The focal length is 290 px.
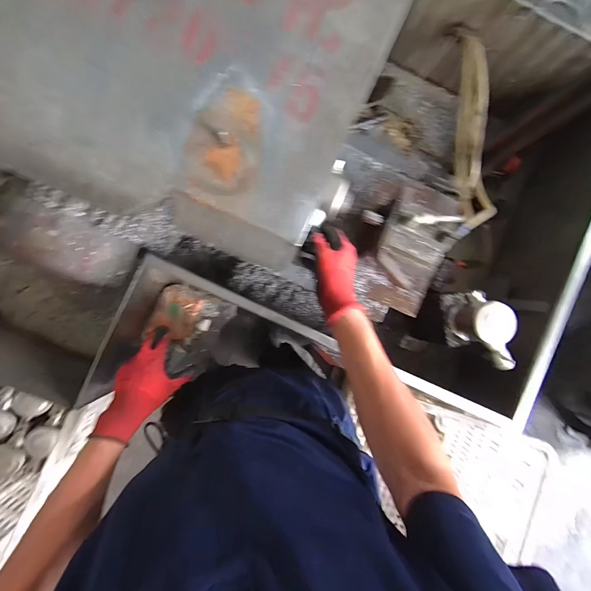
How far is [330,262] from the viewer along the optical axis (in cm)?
41.5

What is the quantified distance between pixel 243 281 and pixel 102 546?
18.95 inches

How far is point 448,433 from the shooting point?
0.842 meters

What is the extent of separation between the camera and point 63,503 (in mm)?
341

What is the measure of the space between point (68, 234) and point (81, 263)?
3.9cm

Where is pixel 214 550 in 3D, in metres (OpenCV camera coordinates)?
(-0.061, 0.193, 0.218)

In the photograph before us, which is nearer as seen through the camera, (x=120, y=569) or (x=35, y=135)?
(x=120, y=569)

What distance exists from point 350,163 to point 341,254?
233 mm

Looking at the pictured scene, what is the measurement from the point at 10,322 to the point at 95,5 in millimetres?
708

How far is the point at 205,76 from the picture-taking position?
1.055ft

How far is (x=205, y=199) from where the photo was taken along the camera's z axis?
14.14 inches

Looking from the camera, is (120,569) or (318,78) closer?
(120,569)

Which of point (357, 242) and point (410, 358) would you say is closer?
point (357, 242)

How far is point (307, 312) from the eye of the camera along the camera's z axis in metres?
0.692

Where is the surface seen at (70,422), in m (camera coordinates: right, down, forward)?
(-0.416, 0.234, 0.533)

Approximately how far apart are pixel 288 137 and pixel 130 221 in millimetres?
262

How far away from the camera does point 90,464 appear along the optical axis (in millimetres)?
373

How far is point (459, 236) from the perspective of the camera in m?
0.417

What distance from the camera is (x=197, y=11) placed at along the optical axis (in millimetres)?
311

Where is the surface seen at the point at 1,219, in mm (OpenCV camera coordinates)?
(-754, -196, 739)

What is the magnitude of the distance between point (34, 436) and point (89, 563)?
648 millimetres

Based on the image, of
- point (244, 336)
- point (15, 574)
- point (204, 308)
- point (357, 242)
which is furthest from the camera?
point (244, 336)

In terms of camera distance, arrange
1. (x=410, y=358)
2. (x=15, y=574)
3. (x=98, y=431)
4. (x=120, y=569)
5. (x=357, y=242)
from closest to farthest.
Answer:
(x=120, y=569) → (x=15, y=574) → (x=98, y=431) → (x=357, y=242) → (x=410, y=358)
